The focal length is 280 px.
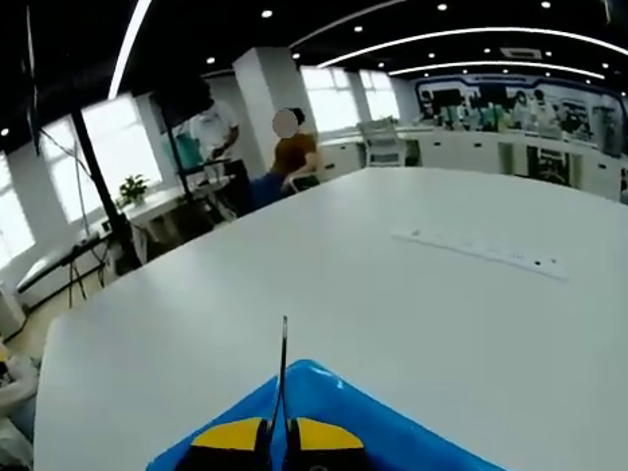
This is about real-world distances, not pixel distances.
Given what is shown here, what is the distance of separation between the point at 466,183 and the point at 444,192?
12.7 centimetres

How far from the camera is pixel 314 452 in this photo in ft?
0.216

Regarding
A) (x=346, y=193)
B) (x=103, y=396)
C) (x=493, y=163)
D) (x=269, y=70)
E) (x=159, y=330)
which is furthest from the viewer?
(x=269, y=70)

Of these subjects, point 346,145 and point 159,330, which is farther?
point 346,145

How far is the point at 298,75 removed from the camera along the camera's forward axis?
3.838m

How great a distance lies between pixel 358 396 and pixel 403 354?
103 millimetres

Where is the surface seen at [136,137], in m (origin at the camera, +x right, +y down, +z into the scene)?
(-2.620, -1.630, 3.556)

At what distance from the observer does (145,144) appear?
367.8cm

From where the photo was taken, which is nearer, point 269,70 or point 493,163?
point 493,163

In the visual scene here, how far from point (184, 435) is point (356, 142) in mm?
3153

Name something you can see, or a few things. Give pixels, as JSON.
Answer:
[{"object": "tweezers", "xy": [282, 368]}, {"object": "windows", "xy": [113, 154]}]

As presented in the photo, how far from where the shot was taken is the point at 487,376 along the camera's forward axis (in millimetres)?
173

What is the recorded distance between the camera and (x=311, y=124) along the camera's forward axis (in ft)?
13.828

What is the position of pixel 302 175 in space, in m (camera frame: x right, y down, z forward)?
(-0.080, -0.469, 2.167)

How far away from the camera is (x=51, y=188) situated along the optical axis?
273.5 cm

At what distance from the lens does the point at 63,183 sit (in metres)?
2.856

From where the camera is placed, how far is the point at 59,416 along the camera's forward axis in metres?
0.168

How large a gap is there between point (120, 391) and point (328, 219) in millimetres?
483
